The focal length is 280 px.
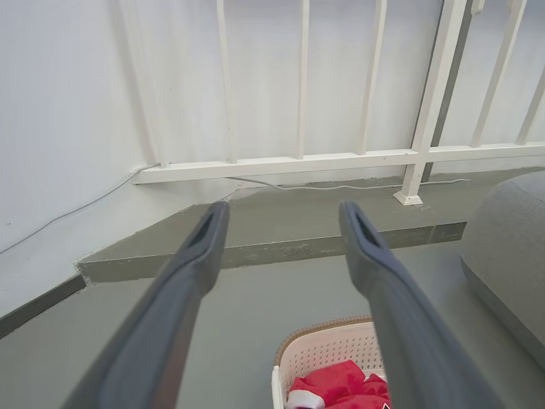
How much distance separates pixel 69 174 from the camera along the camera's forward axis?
0.625 metres

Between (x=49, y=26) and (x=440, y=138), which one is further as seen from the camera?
(x=440, y=138)

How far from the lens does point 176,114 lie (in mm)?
799

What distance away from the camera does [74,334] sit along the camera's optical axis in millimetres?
624

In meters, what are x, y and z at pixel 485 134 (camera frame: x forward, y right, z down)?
(0.969, 0.771, -0.252)

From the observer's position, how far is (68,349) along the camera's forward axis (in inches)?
23.41

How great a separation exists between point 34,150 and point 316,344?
2.232 feet

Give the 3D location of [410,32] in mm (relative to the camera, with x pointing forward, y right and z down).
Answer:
(898, 467, -582)

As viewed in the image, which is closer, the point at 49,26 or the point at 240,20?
the point at 49,26

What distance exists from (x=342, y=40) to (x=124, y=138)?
29.03 inches

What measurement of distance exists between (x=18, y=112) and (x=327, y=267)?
79.4 cm

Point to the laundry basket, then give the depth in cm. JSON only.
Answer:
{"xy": [329, 349], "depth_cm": 51.3}

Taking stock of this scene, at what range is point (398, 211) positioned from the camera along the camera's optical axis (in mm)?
902

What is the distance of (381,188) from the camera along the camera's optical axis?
104.2cm

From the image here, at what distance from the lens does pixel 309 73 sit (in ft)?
3.034

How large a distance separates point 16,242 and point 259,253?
22.10 inches

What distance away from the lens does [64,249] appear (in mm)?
674

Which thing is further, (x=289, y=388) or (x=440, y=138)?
(x=440, y=138)
